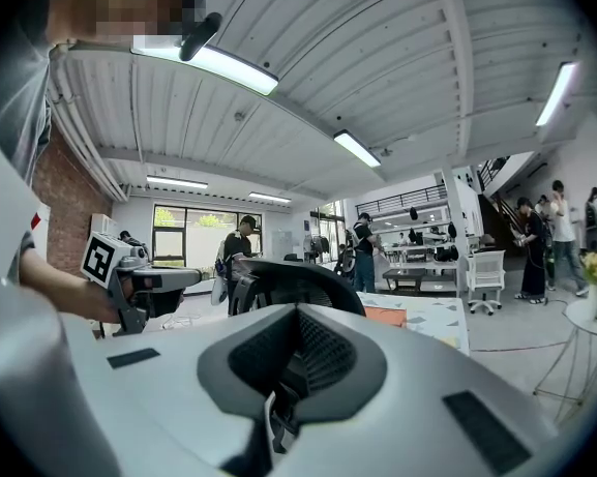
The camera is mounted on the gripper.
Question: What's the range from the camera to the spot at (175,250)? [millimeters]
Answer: Roughly 3987 mm from the viewpoint.

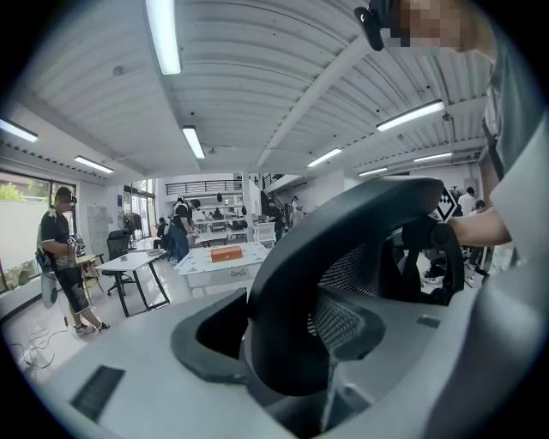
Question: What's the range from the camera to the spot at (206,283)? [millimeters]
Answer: Roughly 984 mm from the viewpoint.

